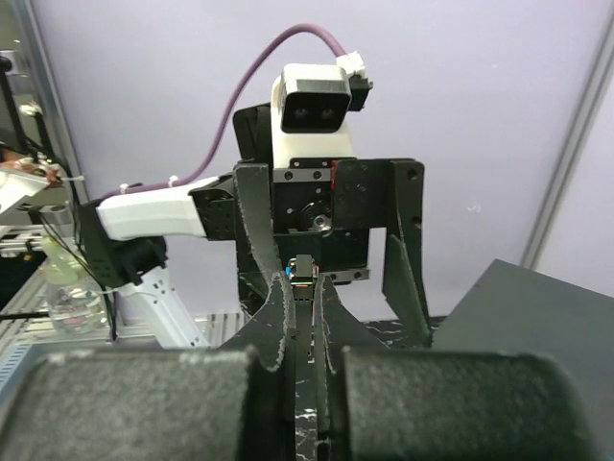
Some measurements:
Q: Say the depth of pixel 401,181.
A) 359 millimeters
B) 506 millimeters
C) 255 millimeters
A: C)
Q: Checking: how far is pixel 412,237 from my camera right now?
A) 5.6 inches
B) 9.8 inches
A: B)
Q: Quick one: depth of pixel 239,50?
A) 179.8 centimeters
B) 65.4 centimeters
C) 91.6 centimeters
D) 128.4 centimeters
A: B)
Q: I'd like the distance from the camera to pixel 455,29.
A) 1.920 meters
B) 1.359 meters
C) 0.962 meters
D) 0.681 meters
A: D)
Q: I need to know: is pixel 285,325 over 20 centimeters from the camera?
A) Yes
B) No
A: B)
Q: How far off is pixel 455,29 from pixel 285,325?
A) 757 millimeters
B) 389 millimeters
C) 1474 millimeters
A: A)
